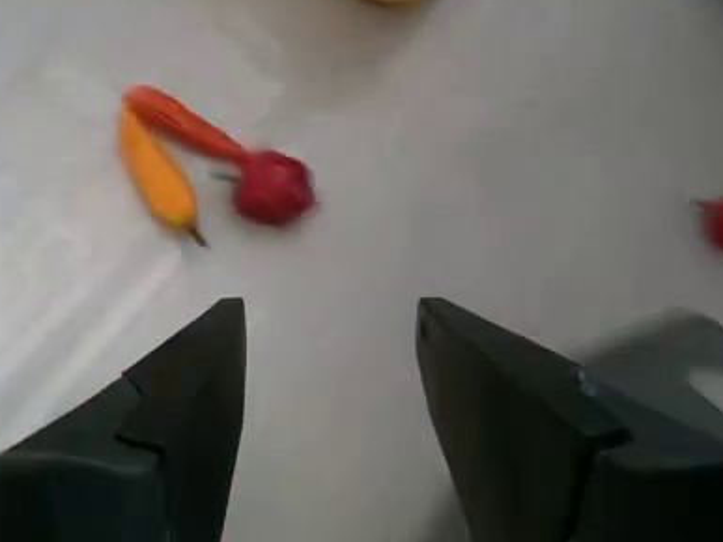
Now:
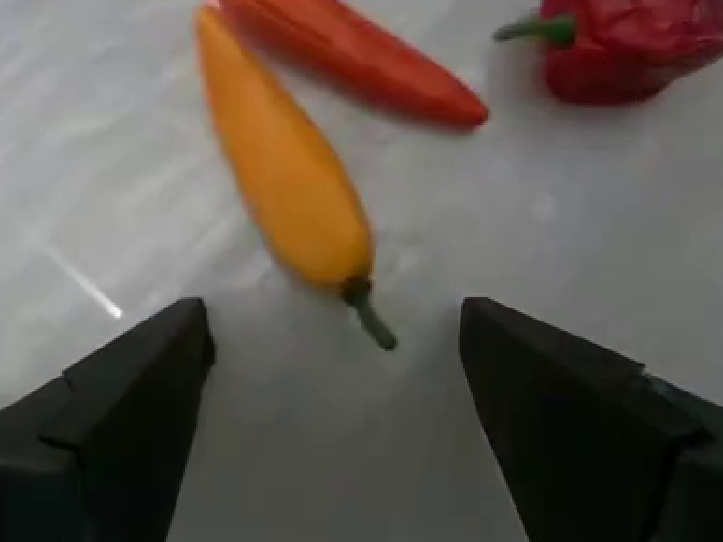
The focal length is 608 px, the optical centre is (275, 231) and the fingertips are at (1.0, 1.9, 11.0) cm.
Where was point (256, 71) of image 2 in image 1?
[146, 135]
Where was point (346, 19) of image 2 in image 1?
[185, 114]
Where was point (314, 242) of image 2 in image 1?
[171, 206]
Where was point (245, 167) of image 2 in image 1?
[141, 175]
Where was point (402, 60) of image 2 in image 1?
[209, 132]
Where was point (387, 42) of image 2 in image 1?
[203, 124]
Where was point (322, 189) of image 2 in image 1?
[174, 183]
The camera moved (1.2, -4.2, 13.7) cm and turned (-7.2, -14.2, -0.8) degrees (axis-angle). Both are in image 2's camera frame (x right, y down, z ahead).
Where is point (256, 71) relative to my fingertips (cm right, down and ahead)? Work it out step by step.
In image 1: (146, 135)
Lens distortion: too large to triangulate
Depth by eye: about 10.2 cm
Right of the camera = (x - centre x) * depth / focal length = (256 - 275) * 10.2 / 608 = -0.3 cm
Down from the camera = (y - centre y) * depth / focal length = (71 - 231) * 10.2 / 608 = -2.7 cm
From the fingertips = (right, down, depth) - fingertips = (-0.3, -2.7, 10.2) - (1.0, 1.9, 11.0) = (-1.3, -4.6, -0.8) cm
Would the fingertips close on that exact spot? no
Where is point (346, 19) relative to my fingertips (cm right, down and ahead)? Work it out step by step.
In image 1: (185, 114)
Lens distortion: small
Corrected for the turn = (185, 114) rotated by (7.2, 14.2, 0.8) degrees = (339, 33)
Disparity in y = 33 - 19 = 14 px
Pixels from centre = 33 - 231 = -198 px
Depth = (focal length * move down - pixels from centre * move ahead) / disparity = (608 * (-4.2) - (-198) * 13.7) / 14 = (-2553.6 - (-2712.6)) / 14 = 159 / 14 = 11.4 cm
Right of the camera = (x - centre x) * depth / focal length = (346 - 275) * 11.4 / 608 = 1.3 cm
Down from the camera = (y - centre y) * depth / focal length = (19 - 231) * 11.4 / 608 = -4.0 cm
From the fingertips = (right, down, depth) - fingertips = (1.3, -4.0, 11.4) - (1.0, 1.9, 11.0) = (0.3, -5.9, 0.4) cm
Would the fingertips close on that exact spot? no
